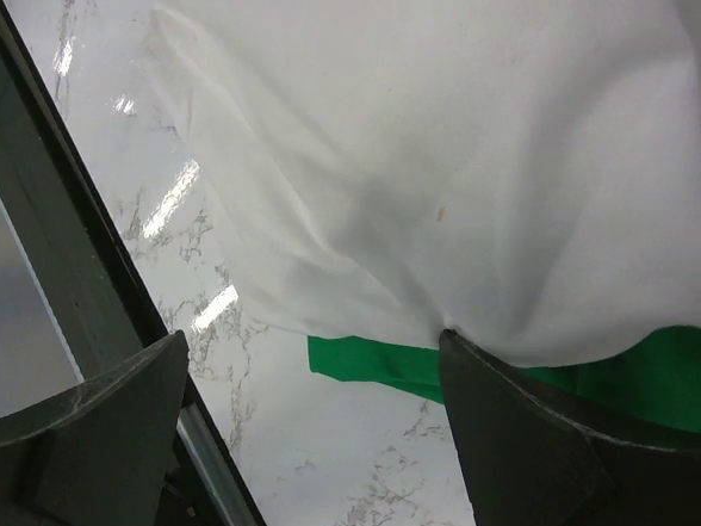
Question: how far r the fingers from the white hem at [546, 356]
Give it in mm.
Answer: Approx. 72mm

